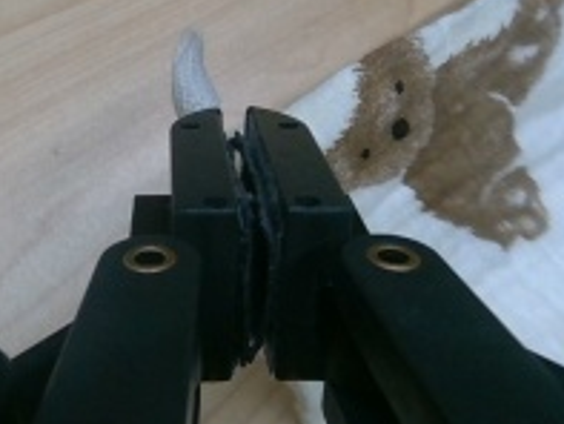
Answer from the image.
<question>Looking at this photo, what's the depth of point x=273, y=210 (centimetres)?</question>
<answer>9.2 centimetres</answer>
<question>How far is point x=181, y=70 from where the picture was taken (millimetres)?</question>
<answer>165 millimetres</answer>
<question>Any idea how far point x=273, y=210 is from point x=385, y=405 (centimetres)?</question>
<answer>3.0 centimetres</answer>
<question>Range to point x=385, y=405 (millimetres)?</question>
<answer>75 millimetres</answer>
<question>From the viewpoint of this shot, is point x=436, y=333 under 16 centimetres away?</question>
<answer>yes</answer>
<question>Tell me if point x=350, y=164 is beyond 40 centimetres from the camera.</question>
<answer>no</answer>
